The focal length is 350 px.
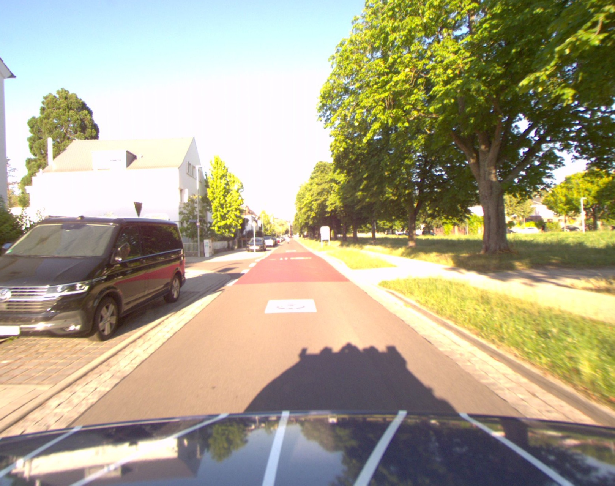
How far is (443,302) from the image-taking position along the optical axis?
8.07 meters

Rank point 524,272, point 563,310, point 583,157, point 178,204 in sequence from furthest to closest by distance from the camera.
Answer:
point 178,204, point 583,157, point 524,272, point 563,310

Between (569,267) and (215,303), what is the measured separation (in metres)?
11.9

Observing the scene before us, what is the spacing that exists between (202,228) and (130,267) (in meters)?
28.1

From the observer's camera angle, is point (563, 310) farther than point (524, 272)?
No

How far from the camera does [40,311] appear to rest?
4.23 metres

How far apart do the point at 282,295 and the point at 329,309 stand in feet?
7.33

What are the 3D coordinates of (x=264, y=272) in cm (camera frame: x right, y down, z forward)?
(-198, 130, 1496)

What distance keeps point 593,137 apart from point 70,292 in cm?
1797

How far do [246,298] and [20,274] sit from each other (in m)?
5.11

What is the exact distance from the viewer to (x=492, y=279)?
12.1 m

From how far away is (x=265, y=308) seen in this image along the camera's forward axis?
7795 mm

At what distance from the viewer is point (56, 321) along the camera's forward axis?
4.29m

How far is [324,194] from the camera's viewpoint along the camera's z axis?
43.3 m

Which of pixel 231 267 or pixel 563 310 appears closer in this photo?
pixel 563 310

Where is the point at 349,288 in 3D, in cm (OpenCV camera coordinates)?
(131, 151, 1159)

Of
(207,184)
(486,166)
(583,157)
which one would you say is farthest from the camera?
(207,184)

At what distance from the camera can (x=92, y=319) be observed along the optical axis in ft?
15.7

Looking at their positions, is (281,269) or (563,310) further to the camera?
(281,269)

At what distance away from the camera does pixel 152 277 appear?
671 cm

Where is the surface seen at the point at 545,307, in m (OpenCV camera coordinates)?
(4.95, 1.35, 7.63)

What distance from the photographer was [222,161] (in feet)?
127

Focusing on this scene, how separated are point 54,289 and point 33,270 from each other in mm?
639
